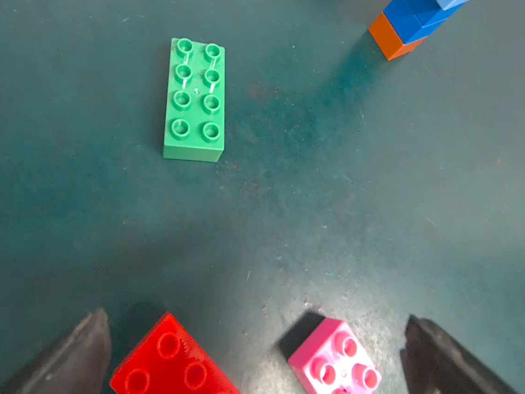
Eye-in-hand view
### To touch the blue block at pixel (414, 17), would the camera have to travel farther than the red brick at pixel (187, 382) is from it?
yes

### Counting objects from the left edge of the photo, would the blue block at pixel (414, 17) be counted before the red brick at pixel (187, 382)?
no

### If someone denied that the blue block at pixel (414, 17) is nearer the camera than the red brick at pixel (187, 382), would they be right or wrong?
right

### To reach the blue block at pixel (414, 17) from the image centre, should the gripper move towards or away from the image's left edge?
away from

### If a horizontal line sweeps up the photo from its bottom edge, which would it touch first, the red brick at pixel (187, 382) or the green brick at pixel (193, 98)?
the red brick

